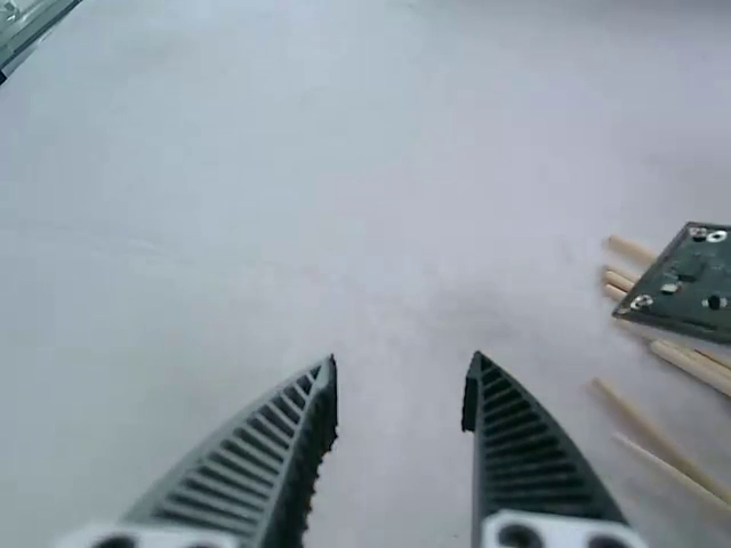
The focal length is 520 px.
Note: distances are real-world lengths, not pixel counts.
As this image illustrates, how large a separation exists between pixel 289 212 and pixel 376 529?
14.5cm

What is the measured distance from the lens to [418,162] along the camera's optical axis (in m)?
0.262

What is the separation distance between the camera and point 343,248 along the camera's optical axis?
0.794ft

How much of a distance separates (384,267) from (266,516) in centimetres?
15.8

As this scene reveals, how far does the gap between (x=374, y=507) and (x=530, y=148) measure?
0.590 ft

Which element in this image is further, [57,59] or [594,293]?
[57,59]

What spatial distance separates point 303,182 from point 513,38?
14.9 centimetres

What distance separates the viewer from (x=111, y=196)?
0.275 m

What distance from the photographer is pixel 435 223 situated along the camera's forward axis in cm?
24.3

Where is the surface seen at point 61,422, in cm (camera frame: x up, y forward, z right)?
(-6.4, 21.6, -12.1)

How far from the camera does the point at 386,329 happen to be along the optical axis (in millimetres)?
219

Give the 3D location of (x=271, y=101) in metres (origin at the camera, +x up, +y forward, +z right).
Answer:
(0.095, 0.296, -0.047)

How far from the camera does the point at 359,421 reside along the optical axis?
0.202 metres

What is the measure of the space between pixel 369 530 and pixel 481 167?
0.169 m

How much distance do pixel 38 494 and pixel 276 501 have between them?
166 mm

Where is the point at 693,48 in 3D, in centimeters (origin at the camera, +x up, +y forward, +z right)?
(11.7, 27.7, 18.2)

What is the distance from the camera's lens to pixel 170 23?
34.2 cm

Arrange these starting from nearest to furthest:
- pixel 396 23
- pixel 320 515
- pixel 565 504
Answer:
pixel 565 504 → pixel 320 515 → pixel 396 23

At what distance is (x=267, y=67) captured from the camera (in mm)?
310

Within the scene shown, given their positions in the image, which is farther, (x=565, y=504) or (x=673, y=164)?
(x=673, y=164)

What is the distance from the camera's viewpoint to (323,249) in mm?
243

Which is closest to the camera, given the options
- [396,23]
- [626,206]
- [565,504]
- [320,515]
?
[565,504]

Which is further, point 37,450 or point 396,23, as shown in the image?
point 396,23
